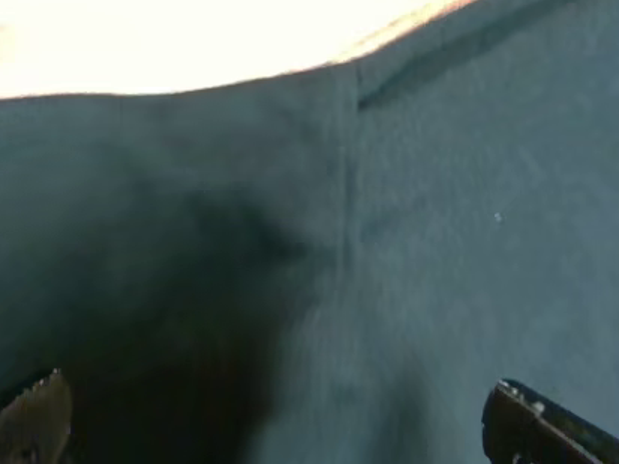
Give the depth of point (84, 148) relative to the camera. [metres] Format: JSON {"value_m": 0.116}
What's the depth of point (165, 376) in this frame (metres)? Format: JSON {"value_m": 0.114}
How far into the scene is point (170, 186), counting from the camera (metres)? Format: JSON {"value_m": 0.120}
Find the distance between point (84, 148) and point (333, 355). [metres] Format: JSON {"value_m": 0.081}
How far does point (146, 0) lie from the point of view of this shot (metres)? Format: JSON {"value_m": 0.125}
